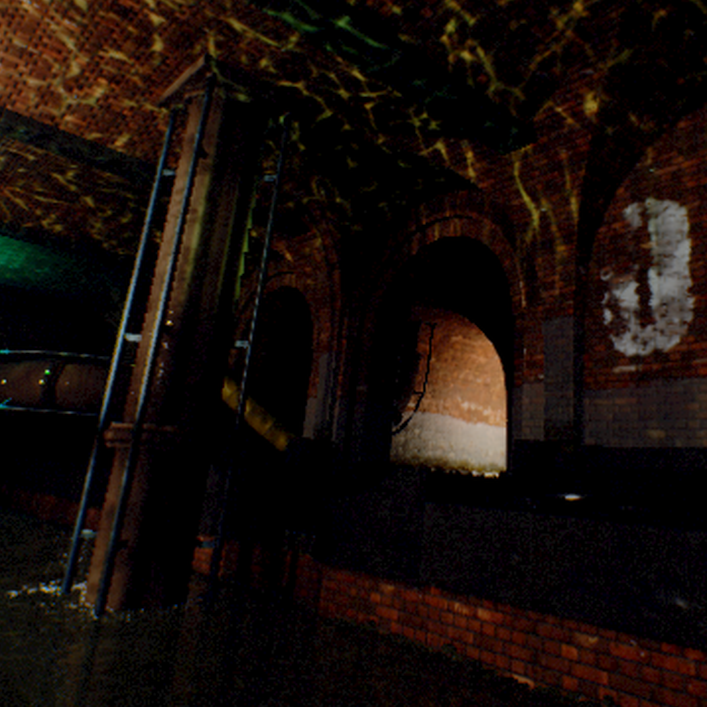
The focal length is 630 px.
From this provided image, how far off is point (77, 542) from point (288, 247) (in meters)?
6.37

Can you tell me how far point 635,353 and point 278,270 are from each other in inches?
345

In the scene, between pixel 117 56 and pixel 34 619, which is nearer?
pixel 117 56

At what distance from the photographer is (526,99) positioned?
22.5ft

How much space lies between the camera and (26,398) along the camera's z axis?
1306 centimetres

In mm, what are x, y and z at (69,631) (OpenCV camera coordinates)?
(-4964, 4858, 12882)

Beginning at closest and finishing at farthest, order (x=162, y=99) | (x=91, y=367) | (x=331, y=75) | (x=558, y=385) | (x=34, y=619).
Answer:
1. (x=331, y=75)
2. (x=558, y=385)
3. (x=162, y=99)
4. (x=91, y=367)
5. (x=34, y=619)

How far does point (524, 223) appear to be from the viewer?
8.08 meters

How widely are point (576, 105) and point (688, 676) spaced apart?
5.59 meters

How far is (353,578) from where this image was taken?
685 cm

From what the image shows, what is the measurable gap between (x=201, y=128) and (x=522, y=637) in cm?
616

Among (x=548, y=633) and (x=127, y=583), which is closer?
(x=548, y=633)

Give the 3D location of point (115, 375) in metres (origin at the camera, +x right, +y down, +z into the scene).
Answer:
(-2.67, 0.18, 7.73)

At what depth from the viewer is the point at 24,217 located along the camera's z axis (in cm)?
1302

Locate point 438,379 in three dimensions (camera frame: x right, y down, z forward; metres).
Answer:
(2.74, 0.71, 19.77)

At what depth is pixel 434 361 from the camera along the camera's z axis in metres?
19.4

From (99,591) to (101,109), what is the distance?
5.92 meters

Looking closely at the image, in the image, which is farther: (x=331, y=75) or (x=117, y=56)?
(x=117, y=56)

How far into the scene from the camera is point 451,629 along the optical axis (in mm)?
5690

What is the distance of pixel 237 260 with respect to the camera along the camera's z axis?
7707 millimetres

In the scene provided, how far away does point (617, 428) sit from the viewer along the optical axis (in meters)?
7.08

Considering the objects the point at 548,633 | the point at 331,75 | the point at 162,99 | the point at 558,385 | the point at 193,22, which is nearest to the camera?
the point at 548,633

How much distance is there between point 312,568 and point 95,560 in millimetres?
2265
